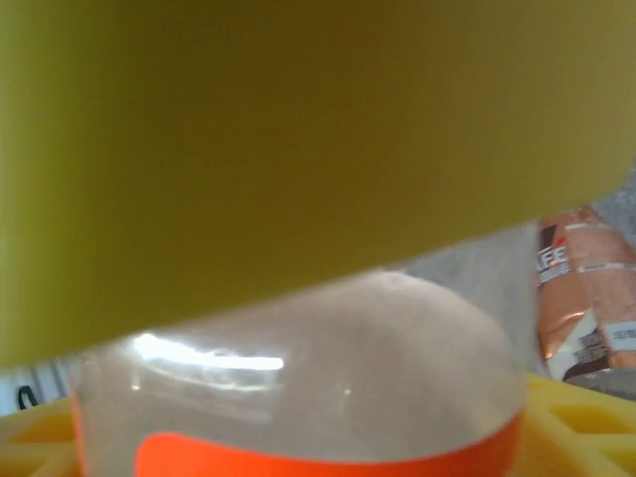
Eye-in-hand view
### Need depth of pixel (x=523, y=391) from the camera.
Somewhere near 0.076 meters.

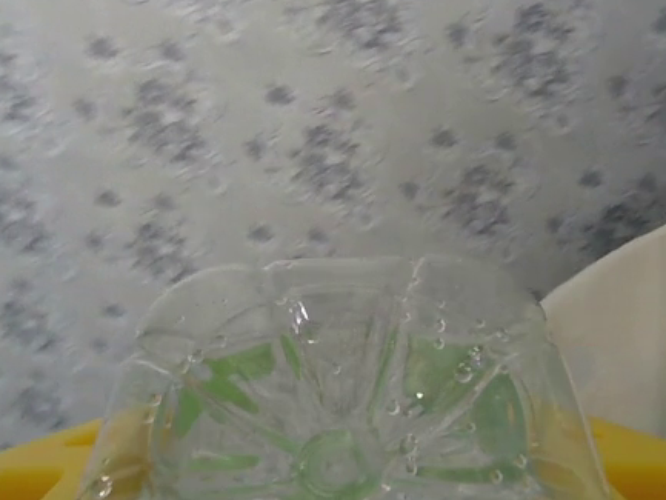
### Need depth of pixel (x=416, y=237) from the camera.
Somewhere near 0.348 meters.

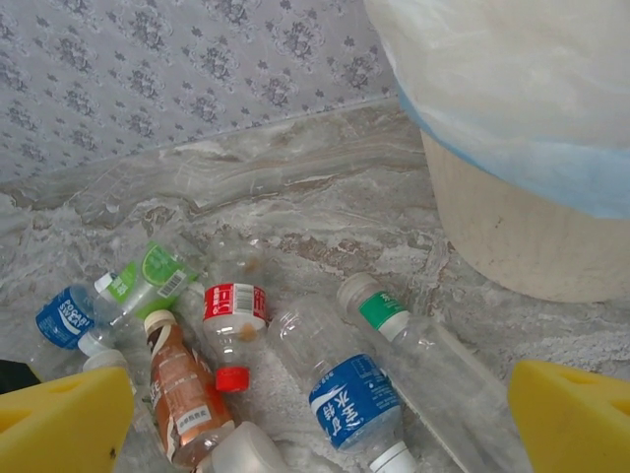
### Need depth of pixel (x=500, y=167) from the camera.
Somewhere near 0.172 meters.

